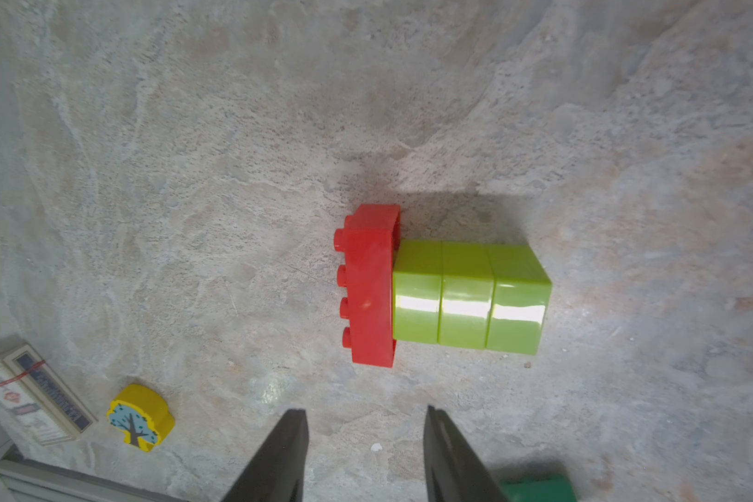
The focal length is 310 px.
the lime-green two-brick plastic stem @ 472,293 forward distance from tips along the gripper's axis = 32 mm.
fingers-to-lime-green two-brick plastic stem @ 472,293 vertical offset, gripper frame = Up 22 mm.
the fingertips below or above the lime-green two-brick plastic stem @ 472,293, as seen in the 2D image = Below.
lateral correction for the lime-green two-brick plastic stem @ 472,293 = Right.
